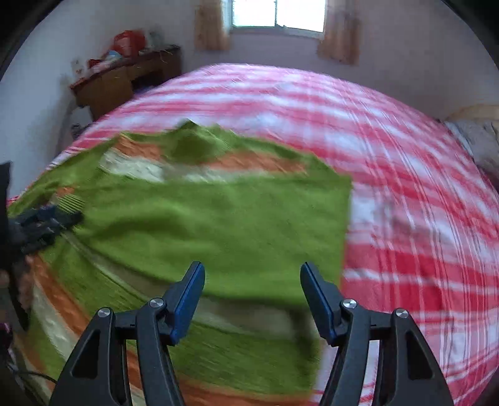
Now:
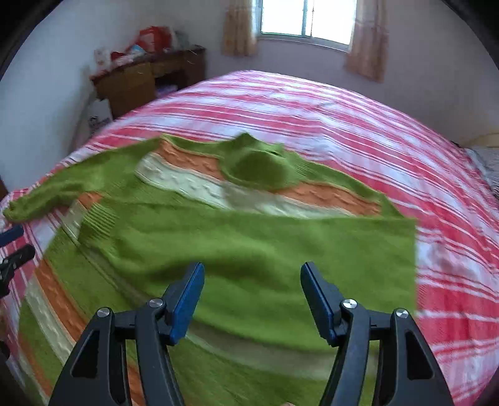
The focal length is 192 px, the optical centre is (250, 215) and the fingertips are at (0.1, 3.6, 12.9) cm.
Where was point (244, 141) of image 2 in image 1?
[184, 127]
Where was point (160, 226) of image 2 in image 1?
[110, 201]
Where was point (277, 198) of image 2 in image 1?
[202, 169]
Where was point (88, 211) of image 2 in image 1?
[64, 200]
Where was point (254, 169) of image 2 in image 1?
[186, 148]
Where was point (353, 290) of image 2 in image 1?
[261, 243]
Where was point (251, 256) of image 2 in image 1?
[167, 213]
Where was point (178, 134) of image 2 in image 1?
[136, 130]
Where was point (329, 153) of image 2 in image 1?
[266, 128]
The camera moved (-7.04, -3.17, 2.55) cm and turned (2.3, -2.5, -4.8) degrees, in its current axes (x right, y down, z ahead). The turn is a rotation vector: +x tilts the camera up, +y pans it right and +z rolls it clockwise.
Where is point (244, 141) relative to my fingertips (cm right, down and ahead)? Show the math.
In image 1: (184, 127)
Lens distortion: too large to triangulate
Depth ~ 23.8 cm
Right of the camera ~ -0.8 cm
Down from the camera ~ -9.6 cm
From the fingertips = (right, down, depth) - fingertips = (-0.8, -9.6, 23.8) - (0.1, 3.6, 12.9) = (-0.9, -13.2, 10.9) cm
Is that point where the fingertips would close? no
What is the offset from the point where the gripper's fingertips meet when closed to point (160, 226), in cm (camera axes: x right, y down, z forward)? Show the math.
In image 1: (110, 201)
Lens distortion: too large to triangulate
Depth ~ 16.0 cm
Right of the camera ~ -8.1 cm
Down from the camera ~ 1.0 cm
From the fingertips = (right, down, depth) - fingertips = (-8.1, 1.0, 16.0) - (0.1, 3.6, 12.9) = (-8.2, -2.6, 3.1) cm
Is that point where the fingertips would close? no
